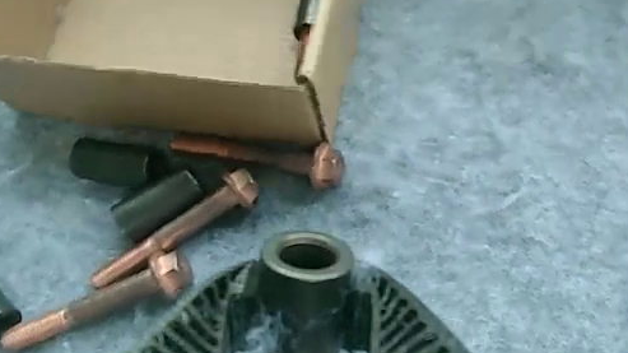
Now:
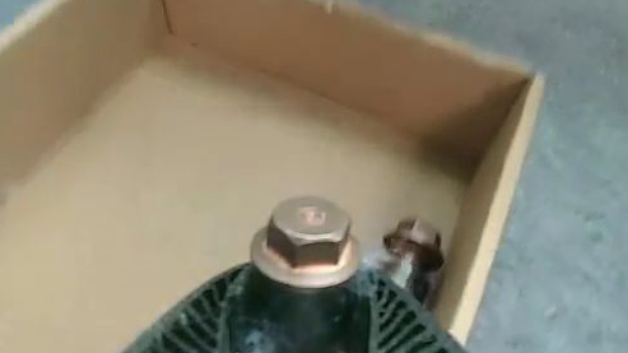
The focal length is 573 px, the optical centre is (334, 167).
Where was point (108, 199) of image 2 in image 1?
out of view
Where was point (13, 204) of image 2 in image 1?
[65, 20]
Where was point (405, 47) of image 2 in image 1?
out of view
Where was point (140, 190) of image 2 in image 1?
out of view
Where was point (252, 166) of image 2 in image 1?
out of view
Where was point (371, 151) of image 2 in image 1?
out of view
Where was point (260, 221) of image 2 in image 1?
out of view
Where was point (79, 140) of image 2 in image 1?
out of view
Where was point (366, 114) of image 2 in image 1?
out of view
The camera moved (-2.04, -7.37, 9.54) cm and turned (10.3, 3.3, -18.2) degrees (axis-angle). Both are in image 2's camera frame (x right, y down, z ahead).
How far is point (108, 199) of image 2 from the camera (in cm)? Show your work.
Match in image 1: out of view, so can't triangulate
Estimated depth ≈ 19.5 cm
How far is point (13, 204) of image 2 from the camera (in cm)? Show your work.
Match in image 1: (65, 20)
Lens distortion: small
Without the rotation = (65, 20) rotated by (-10.3, -3.3, 18.2) degrees = (80, 42)
Shift in y = 42 − 204 = -162 px
Pixels from centre = 42 − 167 = -125 px
Depth = (focal length × move down − pixels from centre × move ahead) / shift = (573 × (-7.37) − (-125) × 9.54) / (-162) = (-4223.01 − (-1192.5)) / (-162) = -3030.51 / (-162) = 18.7 cm
